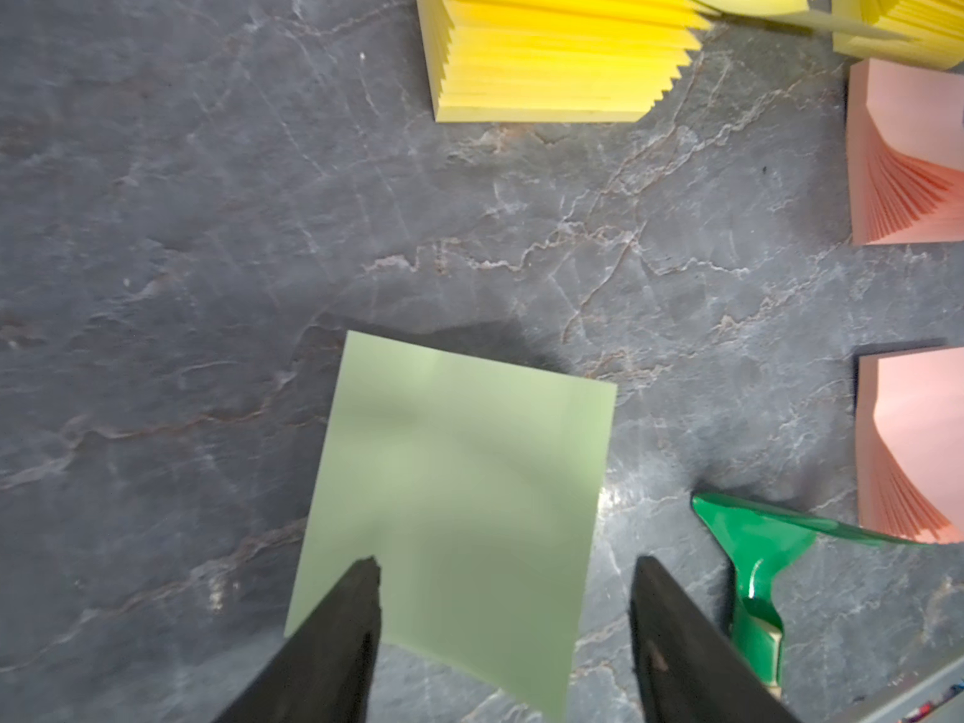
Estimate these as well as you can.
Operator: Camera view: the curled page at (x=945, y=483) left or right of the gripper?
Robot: Confirmed: right.
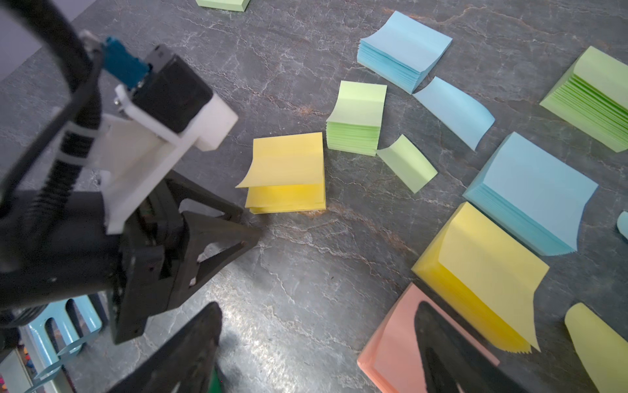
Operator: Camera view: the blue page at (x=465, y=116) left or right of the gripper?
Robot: Confirmed: right.
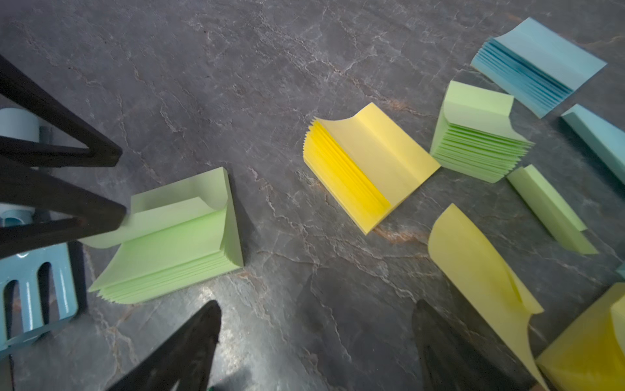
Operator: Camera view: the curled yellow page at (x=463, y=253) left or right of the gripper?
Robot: Confirmed: right.
